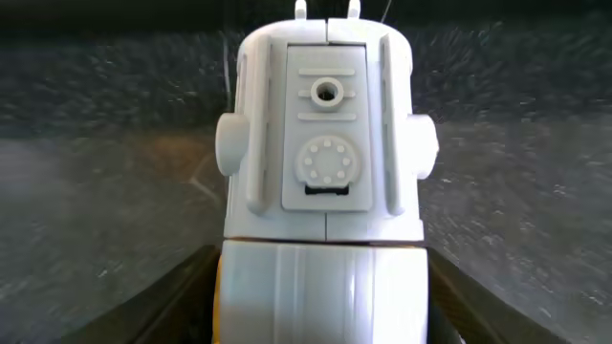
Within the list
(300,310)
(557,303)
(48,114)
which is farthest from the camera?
(48,114)

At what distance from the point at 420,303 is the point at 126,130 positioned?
0.194 meters

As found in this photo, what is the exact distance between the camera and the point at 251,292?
6.9 cm

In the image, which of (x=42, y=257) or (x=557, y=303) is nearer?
(x=557, y=303)

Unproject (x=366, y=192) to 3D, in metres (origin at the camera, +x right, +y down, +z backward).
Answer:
(0.016, 0.005, -0.073)

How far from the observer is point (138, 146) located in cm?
19.0

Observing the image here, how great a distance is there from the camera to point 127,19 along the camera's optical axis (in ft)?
0.729

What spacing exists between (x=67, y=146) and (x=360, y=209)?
20.2 centimetres

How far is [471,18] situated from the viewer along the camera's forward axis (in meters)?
0.207

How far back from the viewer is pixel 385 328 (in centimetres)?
6.6

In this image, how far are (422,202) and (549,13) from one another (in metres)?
0.162

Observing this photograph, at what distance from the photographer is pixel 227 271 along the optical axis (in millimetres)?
72

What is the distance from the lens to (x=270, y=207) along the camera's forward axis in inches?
2.92

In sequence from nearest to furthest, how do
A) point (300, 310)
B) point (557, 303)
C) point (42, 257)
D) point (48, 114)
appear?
point (300, 310) < point (557, 303) < point (42, 257) < point (48, 114)

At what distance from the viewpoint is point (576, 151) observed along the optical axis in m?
0.174

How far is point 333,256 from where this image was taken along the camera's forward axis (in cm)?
6.9

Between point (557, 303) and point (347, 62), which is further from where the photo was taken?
point (557, 303)

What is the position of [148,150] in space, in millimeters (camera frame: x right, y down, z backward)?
(-92, -14, -189)

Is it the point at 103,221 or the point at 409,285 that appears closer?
the point at 409,285

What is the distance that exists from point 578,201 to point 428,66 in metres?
0.112

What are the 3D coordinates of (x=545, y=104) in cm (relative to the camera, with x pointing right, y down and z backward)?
(14.8, -4.1, -18.5)

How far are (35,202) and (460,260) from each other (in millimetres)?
242

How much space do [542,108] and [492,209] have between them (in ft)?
0.241
